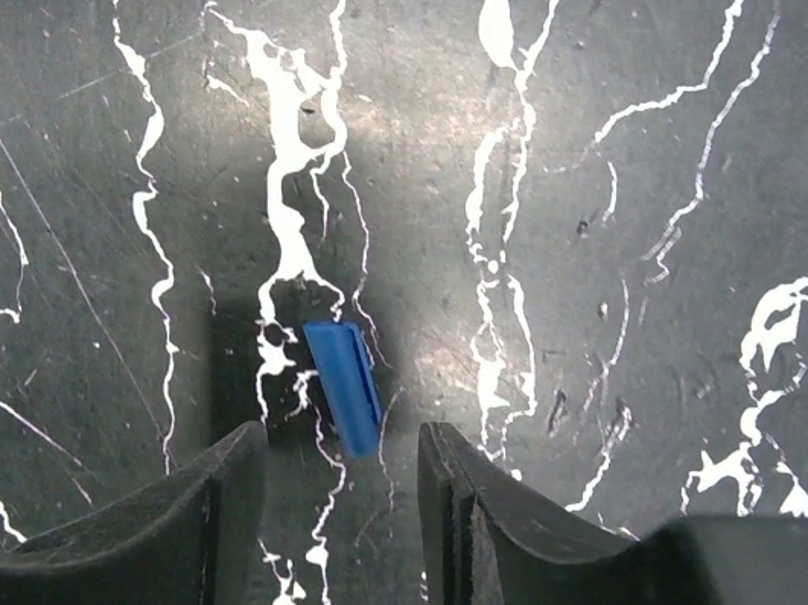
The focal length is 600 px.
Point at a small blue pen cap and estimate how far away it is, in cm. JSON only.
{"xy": [337, 347], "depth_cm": 16.3}
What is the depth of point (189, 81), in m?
0.149
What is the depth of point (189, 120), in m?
0.152
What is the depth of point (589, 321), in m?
0.179
